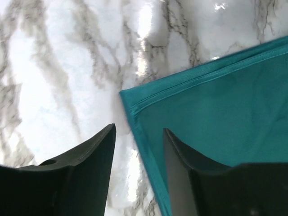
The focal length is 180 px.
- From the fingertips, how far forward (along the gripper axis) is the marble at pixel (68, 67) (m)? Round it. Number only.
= 0.09
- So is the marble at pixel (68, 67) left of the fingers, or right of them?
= left
